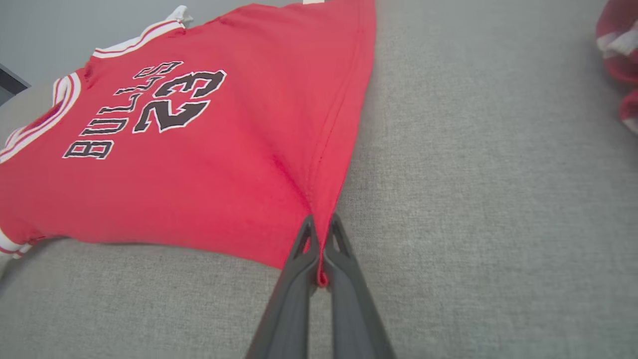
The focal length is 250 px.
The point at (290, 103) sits 17.9 centimetres from the camera.
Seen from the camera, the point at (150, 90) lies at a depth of 24.3 centimetres.
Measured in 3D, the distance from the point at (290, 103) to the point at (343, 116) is 4.5 centimetres.
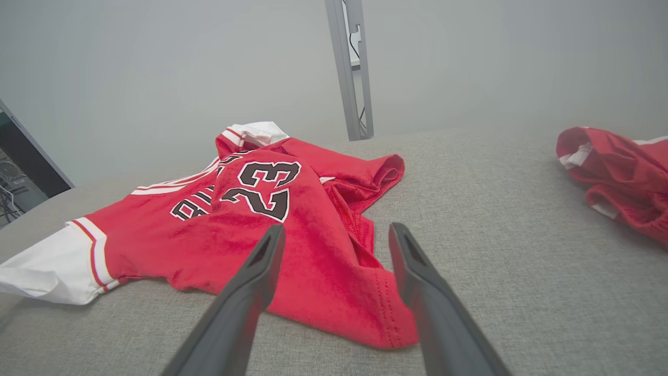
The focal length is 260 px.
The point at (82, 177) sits 83.3 centimetres from the camera.
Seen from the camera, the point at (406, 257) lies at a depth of 8.3 centimetres.
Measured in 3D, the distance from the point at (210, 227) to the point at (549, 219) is 29.1 centimetres.
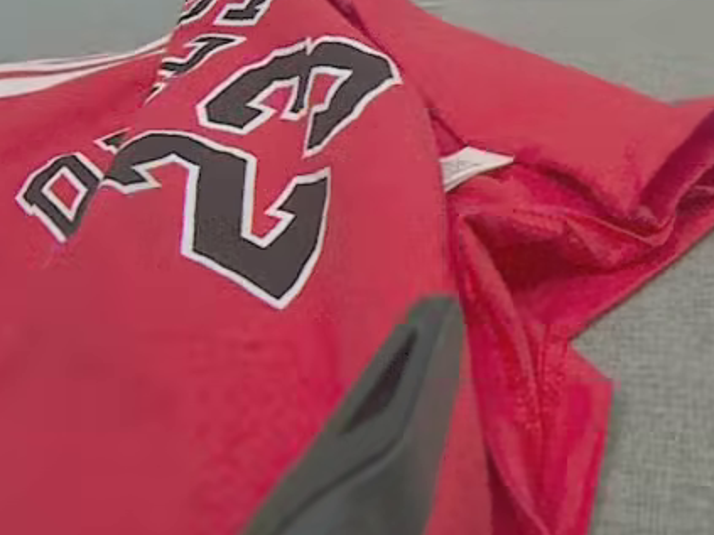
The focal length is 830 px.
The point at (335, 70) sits 26.2 centimetres from the camera.
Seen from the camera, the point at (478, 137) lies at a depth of 24.3 centimetres.
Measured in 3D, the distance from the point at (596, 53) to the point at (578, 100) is 8.0 centimetres.
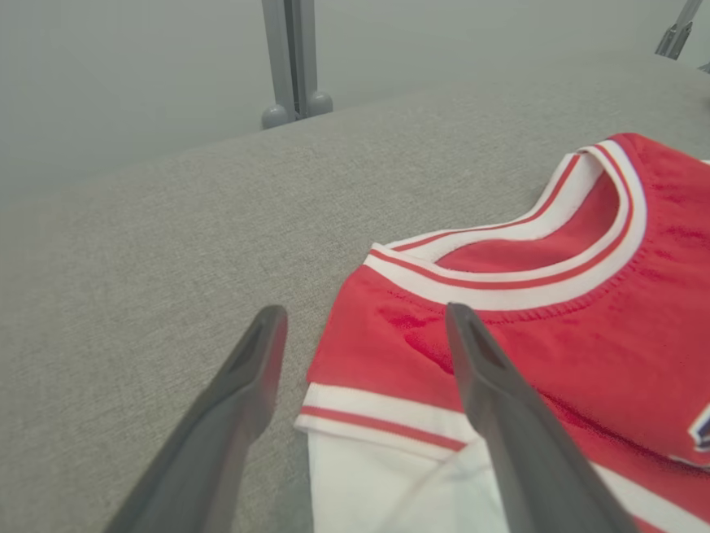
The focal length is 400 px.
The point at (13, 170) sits 46.0 centimetres from the camera.
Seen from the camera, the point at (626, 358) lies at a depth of 13.5 centimetres.
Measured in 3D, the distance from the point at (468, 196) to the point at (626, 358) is 12.8 centimetres.
